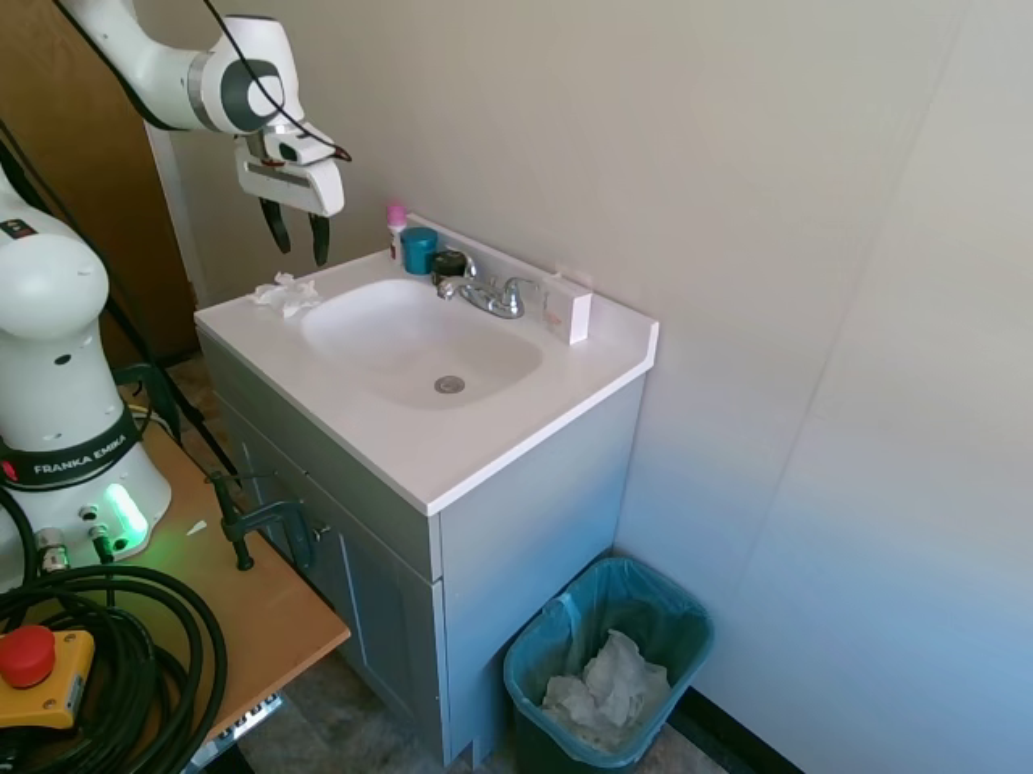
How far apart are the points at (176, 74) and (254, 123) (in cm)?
10.0
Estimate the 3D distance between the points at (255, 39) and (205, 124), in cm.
12.8
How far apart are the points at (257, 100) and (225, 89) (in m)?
0.041
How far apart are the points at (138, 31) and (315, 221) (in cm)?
30.9
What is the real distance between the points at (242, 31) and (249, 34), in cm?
0.8
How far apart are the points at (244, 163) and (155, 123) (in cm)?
16.3
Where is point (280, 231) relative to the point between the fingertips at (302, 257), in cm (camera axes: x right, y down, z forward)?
-3.5, -4.1, -0.8
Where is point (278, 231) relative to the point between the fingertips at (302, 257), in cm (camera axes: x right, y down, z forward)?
-3.6, -4.0, -1.0
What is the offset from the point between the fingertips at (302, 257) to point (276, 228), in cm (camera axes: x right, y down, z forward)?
-3.7, -4.4, -1.5
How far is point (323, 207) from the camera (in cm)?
92.7
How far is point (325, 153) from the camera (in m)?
0.909
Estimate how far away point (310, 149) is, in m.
0.892
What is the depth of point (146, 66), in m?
0.781
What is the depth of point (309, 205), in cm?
94.5
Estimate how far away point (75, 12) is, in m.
0.683
